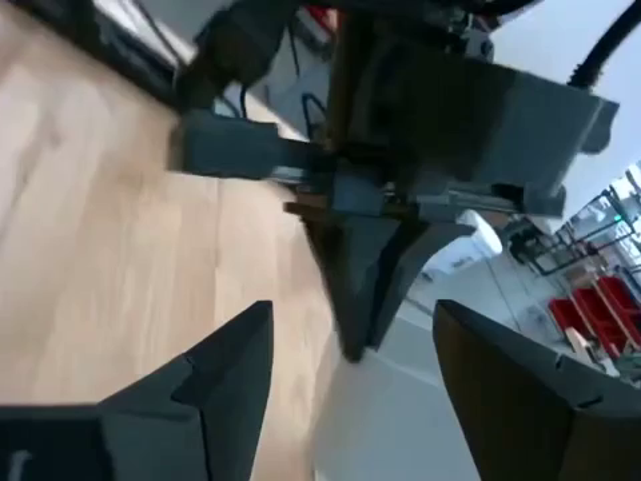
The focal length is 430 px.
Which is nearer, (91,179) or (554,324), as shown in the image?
(91,179)

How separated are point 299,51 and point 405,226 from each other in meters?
3.659

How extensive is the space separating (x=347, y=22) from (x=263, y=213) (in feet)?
1.399

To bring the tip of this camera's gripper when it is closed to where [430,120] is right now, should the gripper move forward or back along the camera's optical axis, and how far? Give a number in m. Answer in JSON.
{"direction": "forward", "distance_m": 0.031}

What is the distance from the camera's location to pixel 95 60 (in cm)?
47.9

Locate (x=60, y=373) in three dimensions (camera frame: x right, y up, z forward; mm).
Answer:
(-173, -89, 283)

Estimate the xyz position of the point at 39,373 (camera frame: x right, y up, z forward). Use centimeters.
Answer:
(-18.1, -8.6, 27.3)

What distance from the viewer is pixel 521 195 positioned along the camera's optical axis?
0.191 m

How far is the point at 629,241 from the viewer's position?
4.518 m

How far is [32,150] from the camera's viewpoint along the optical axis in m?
0.357

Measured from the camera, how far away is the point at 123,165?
42.8 cm

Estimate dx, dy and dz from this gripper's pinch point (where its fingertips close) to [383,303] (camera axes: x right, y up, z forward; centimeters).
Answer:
(2.0, -0.9, 8.4)

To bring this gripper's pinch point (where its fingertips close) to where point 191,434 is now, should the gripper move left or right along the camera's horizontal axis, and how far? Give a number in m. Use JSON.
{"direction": "left", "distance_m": 0.024}

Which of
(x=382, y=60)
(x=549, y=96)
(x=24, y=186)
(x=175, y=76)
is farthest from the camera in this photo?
(x=175, y=76)

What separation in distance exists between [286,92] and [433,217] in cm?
280.7

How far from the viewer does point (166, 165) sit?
47.5 cm

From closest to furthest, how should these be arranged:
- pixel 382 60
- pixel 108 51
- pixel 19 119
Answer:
pixel 382 60
pixel 19 119
pixel 108 51

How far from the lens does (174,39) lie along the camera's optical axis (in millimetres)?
579

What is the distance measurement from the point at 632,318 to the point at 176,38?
15.507 feet

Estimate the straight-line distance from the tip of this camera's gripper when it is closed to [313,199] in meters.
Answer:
0.072

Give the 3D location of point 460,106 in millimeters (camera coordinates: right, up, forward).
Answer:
(41, 39, 128)

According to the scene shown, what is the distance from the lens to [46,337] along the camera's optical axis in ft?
0.946

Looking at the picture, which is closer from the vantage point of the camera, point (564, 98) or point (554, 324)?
point (564, 98)

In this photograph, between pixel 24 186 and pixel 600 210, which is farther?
pixel 600 210

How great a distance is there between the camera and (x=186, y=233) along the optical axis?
0.446m

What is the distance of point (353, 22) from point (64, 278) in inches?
11.06

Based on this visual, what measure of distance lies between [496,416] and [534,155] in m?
0.084
